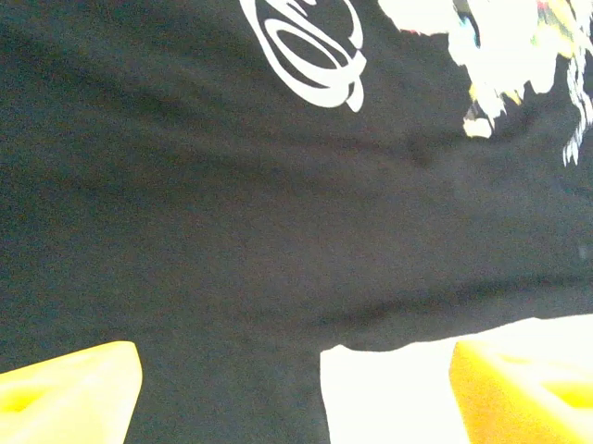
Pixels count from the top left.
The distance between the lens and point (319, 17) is 17.3 centimetres.
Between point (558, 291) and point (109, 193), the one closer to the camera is point (109, 193).
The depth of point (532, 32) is 24.1 centimetres.
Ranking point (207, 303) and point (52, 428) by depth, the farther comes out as point (207, 303).
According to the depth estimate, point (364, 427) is 19.9 centimetres from the camera.
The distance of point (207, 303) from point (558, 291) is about 26.5 centimetres.
